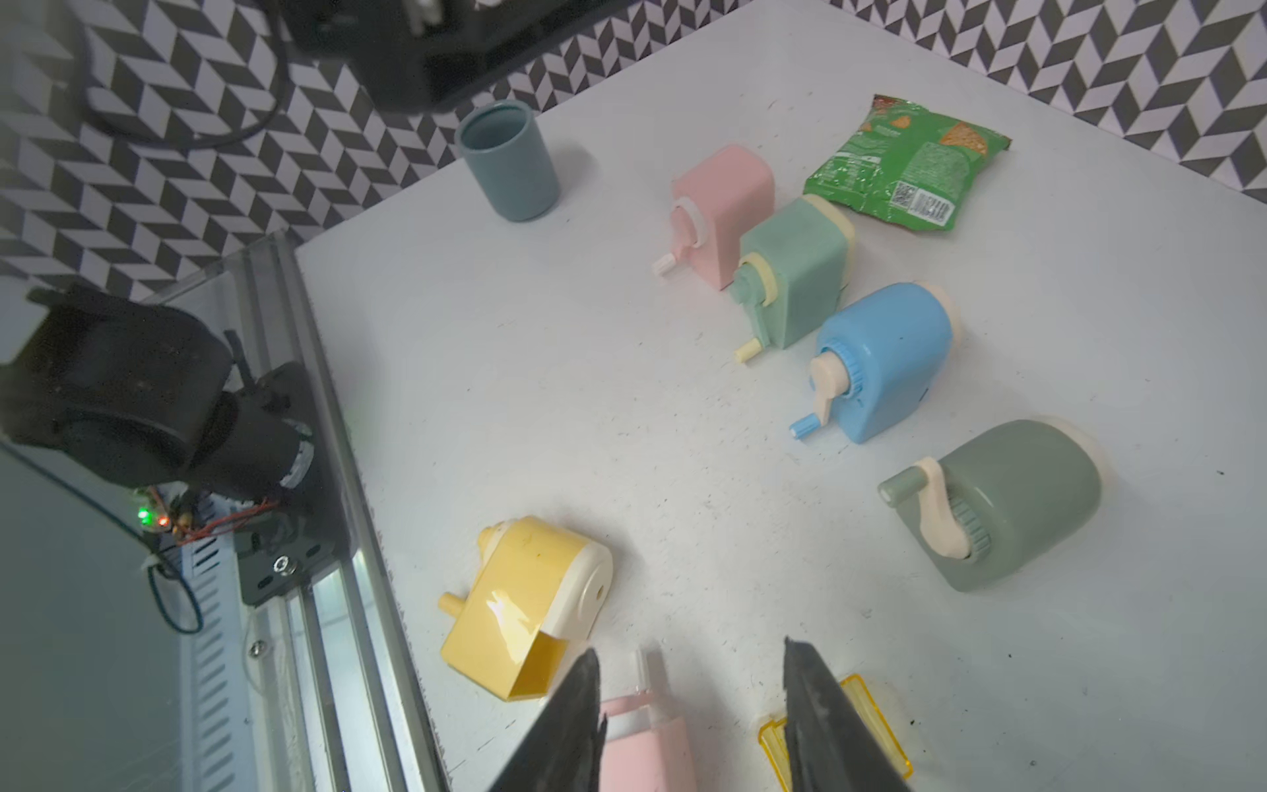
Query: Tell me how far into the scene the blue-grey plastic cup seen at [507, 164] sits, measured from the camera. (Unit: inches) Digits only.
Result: 16.2
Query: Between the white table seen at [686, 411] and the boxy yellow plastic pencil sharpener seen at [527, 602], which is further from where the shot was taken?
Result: white table
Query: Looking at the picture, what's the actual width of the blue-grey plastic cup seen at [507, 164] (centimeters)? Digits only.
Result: 7.3
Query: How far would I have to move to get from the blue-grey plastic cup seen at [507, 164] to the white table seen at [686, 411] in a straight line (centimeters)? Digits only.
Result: 28.0
